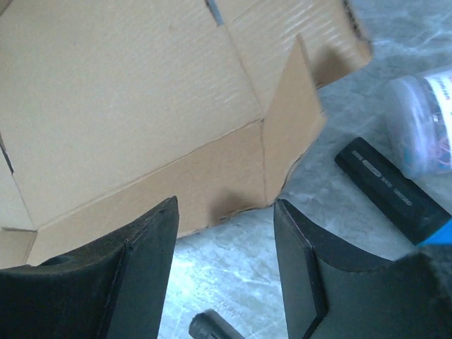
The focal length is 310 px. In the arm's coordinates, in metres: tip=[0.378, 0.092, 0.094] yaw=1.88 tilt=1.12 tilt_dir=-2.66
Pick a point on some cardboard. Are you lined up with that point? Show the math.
Cardboard: pixel (154, 106)
Where the gripper would land if it went straight down: (238, 209)
Error right in the image ~ -0.073 m
Error up in the image ~ 0.079 m
Image right, in the arm's axes = (cos(yaw), sin(yaw)) = (cos(1.88), sin(1.88)) = (-0.304, 0.953)
Image up, in the arm's axes = (-sin(yaw), cos(yaw)) = (-0.953, -0.304)
Move = error right * image right + error up * image up = -0.073 * (-0.304, 0.953) + 0.079 * (-0.953, -0.304) = (-0.053, -0.094) m
Goal = tip + move = (0.378, 0.092) + (-0.053, -0.094) = (0.325, -0.002) m
Distance to move = sqrt((-0.053)**2 + (-0.094)**2) = 0.108 m
Lined up (within 0.02 m)? 0.108 >= 0.02, so no
